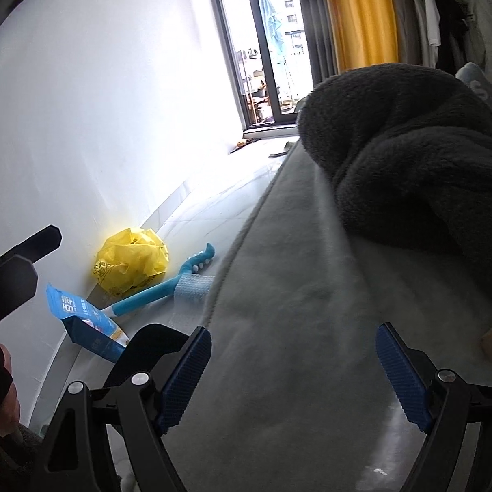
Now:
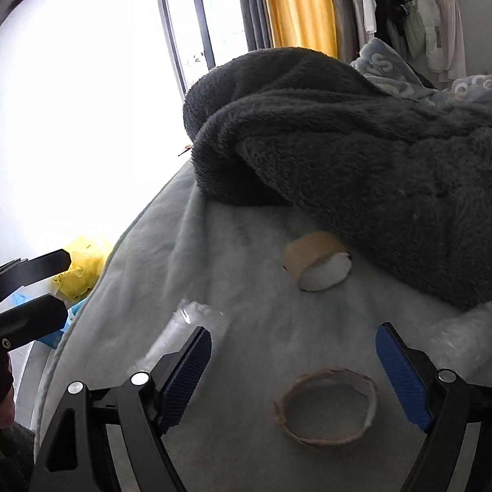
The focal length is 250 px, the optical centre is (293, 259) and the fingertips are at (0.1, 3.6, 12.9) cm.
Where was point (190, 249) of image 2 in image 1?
[363, 306]
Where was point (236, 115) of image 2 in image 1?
[440, 155]
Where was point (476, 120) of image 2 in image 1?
out of view
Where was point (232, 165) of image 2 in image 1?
[398, 202]
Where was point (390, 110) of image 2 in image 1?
out of view
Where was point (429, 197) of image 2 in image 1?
out of view
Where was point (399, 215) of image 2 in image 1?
out of view
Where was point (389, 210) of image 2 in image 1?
out of view
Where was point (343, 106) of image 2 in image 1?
out of view
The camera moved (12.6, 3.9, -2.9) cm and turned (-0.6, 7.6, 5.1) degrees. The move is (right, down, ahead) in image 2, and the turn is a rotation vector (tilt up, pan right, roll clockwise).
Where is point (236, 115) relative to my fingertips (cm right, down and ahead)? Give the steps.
In image 1: (440, 155)
Lens distortion: too large to triangulate
Depth: about 18.4 cm
Right of the camera: about -4.9 cm
Down from the camera: about -12.3 cm
Offset = (right, down, depth) - fingertips = (-4.9, -12.3, 18.4) - (0.1, 3.6, 12.9) = (-5.0, -15.9, 5.5) cm
Between the fingers? no
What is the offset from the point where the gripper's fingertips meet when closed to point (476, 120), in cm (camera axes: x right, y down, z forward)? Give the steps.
In image 1: out of view, so can't triangulate
Depth: about 16.1 cm
Right of the camera: about 17.5 cm
Down from the camera: about -13.2 cm
Offset = (right, down, depth) - fingertips = (17.5, -13.2, 16.1) - (0.1, 3.6, 12.9) = (17.4, -16.8, 3.2) cm
Between the fingers? no
